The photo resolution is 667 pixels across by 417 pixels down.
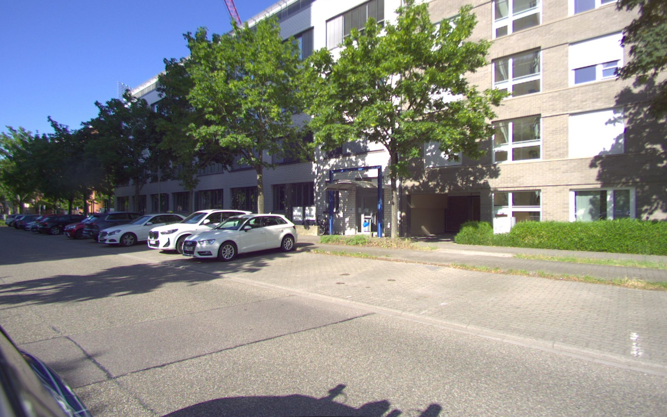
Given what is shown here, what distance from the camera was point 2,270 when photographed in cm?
912

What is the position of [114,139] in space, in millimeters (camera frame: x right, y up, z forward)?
(-16651, 5155, 26959)

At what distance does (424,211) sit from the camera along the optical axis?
21.2 metres

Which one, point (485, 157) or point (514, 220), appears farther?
point (485, 157)

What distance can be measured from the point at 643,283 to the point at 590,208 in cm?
857

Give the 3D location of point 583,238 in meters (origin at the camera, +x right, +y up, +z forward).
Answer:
(8.36, -0.98, 11.35)

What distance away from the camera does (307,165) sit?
2417 centimetres

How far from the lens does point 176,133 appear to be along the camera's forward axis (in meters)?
17.3

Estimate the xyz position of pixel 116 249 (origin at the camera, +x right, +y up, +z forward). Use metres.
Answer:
(-8.91, -1.73, 14.58)

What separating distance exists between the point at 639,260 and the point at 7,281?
48.9ft

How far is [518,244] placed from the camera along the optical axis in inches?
499

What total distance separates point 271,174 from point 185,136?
9932 mm

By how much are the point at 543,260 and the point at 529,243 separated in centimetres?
368

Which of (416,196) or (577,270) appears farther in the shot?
(416,196)

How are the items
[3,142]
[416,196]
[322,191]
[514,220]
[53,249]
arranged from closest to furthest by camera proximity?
[514,220] < [53,249] < [416,196] < [322,191] < [3,142]

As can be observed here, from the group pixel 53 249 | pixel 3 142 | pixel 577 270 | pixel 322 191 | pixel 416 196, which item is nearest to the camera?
pixel 577 270

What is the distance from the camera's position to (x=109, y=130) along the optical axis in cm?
2817

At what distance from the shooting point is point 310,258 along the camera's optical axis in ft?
36.0

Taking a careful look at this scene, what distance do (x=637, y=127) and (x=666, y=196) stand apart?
262 centimetres

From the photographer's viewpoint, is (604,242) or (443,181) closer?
(604,242)

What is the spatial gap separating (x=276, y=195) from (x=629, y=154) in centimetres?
2100

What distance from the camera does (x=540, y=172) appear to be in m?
14.9

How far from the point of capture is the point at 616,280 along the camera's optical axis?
7036 mm
